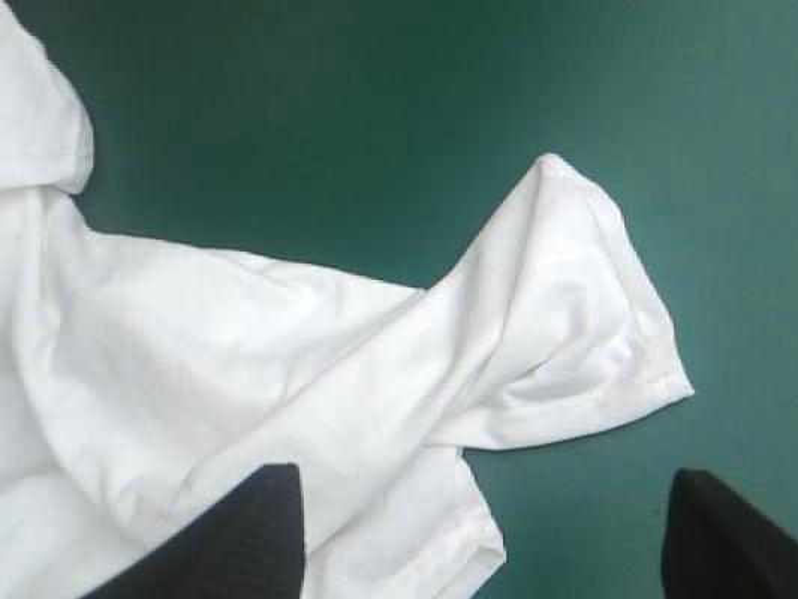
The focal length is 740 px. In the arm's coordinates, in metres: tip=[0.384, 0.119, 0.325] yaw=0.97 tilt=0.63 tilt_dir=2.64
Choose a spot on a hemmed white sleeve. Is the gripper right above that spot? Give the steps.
Hemmed white sleeve: pixel (599, 339)
Where the gripper would land: (513, 525)
Error right in the image ≈ 0.043 m
Error up in the image ≈ 0.090 m
Image right, in the arm's axes = (cos(yaw), sin(yaw)) = (cos(0.97), sin(0.97)) = (0.565, 0.825)
Image up, in the arm's axes = (-sin(yaw), cos(yaw)) = (-0.825, 0.565)
Move = error right · image right + error up · image up = 0.043 · (0.565, 0.825) + 0.090 · (-0.825, 0.565) = (-0.050, 0.086) m
Target = tip + move = (0.384, 0.119) + (-0.050, 0.086) = (0.334, 0.205) m
Distance to move = √((-0.050)² + 0.086²) = 0.099 m
Lined up (within 0.02 m)? 0.099 ≥ 0.02, so no
